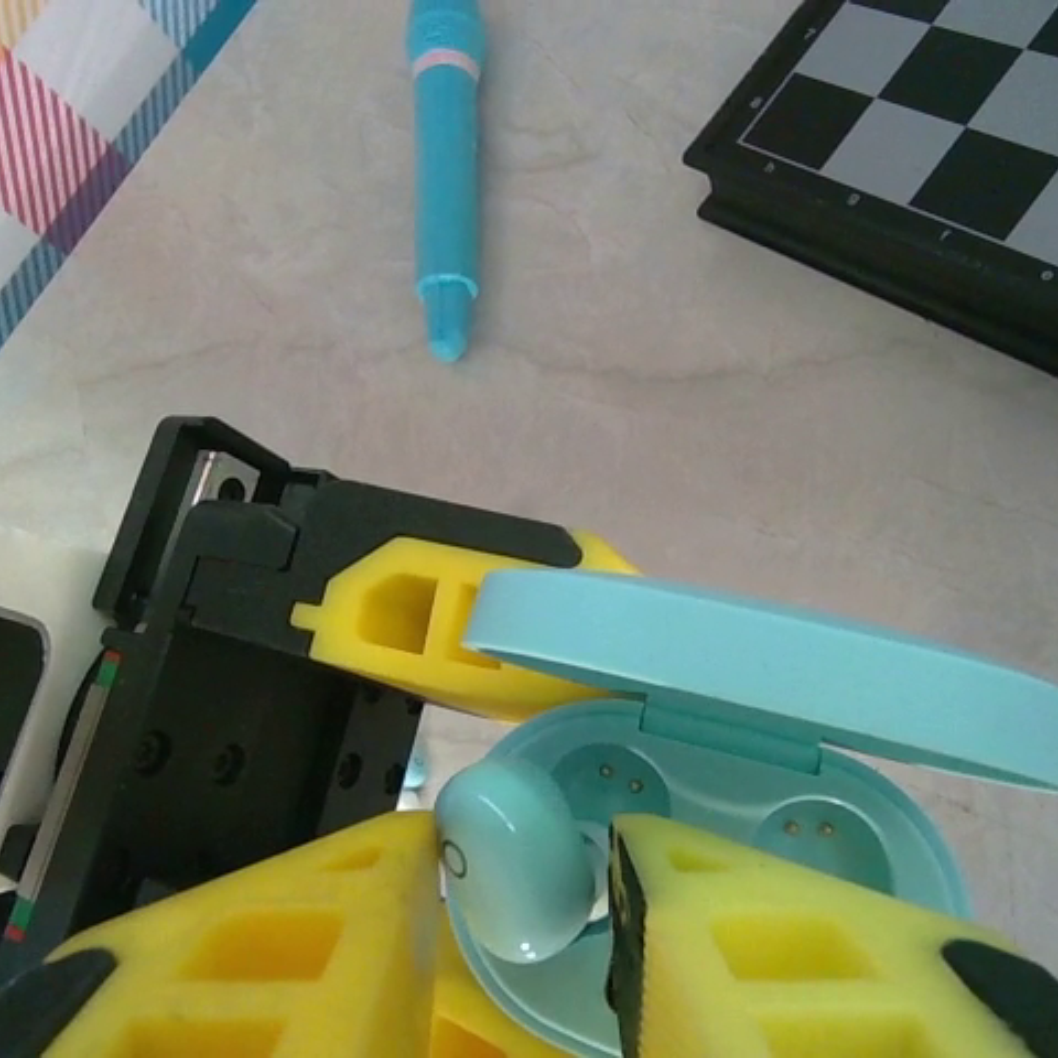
(1) how wide the earbud is? Give it in cm. Digits only.
Solution: 1.6
(2) which is deeper the teal pen or the earbud
Solution: teal pen
(3) Find the distance between the lid and the camera. Give it in cm. Digits only.
Solution: 7.2
